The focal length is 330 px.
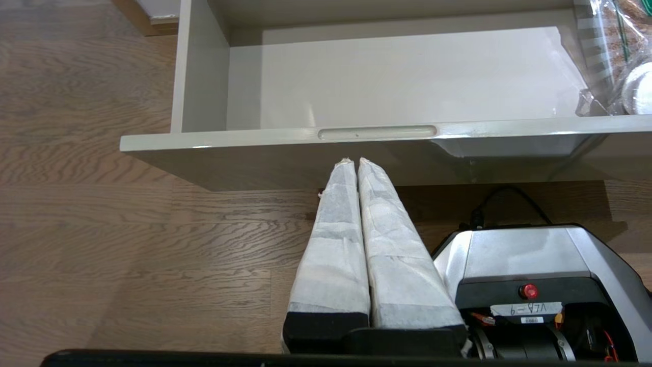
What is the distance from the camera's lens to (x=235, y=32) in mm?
611

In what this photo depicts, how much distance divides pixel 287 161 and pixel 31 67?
1.21 meters

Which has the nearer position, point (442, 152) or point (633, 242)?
point (442, 152)

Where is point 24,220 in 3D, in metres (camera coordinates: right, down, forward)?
(-0.906, 0.100, 0.988)

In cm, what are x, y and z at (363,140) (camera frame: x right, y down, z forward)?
(4.0, -4.9, 34.4)

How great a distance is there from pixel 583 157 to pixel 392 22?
38.1 centimetres

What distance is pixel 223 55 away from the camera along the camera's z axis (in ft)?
1.89

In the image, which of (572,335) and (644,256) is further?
(644,256)

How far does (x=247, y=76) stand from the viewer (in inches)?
23.49

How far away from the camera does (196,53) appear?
0.46m

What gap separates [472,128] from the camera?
1.119ft

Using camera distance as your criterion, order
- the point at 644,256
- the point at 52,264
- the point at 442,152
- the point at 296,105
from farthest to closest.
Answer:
the point at 52,264
the point at 644,256
the point at 296,105
the point at 442,152

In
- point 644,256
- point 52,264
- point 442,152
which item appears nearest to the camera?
point 442,152

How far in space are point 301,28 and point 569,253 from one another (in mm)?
665

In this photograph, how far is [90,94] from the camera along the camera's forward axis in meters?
1.05

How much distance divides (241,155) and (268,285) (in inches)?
23.38

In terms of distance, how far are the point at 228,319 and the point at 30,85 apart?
3.298 ft

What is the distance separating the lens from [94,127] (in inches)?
40.30

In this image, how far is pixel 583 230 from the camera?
0.63 m

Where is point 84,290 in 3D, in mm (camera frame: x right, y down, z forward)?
(-681, 289, 927)

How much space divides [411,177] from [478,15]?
0.34 metres

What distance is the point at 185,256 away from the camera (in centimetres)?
91.8
